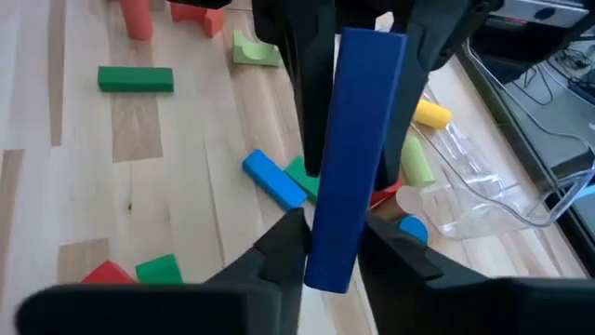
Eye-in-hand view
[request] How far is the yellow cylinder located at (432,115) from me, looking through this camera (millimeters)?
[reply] 408 mm
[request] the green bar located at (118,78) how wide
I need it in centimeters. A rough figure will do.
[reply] 3 cm
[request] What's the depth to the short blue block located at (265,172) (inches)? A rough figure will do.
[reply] 13 in
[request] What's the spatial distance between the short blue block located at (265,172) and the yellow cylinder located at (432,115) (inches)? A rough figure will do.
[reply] 10 in
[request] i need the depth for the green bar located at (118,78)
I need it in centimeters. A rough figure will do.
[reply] 32 cm
